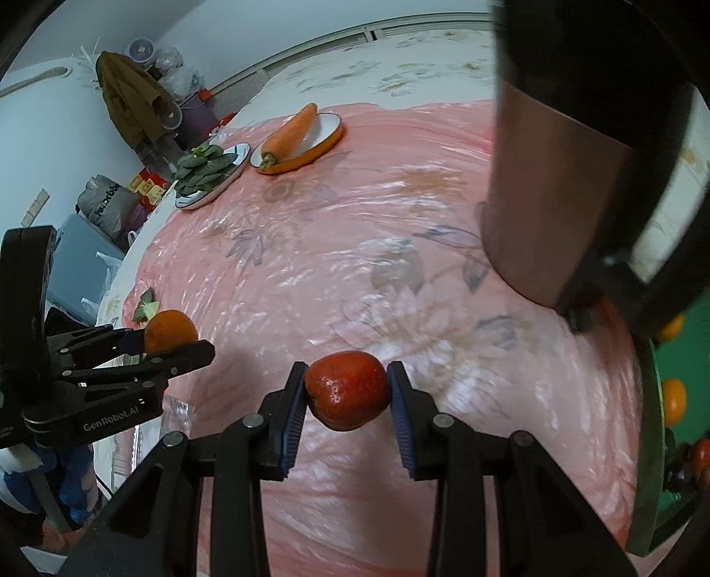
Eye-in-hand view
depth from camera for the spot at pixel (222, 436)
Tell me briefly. Depth: 6.7 centimetres.
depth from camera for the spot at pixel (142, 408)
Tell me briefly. Approximately 9.6 centimetres.
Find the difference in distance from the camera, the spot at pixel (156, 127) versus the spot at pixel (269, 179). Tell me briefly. The gap is 77.3 centimetres.
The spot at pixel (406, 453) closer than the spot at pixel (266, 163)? Yes.
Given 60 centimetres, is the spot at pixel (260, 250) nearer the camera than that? Yes.
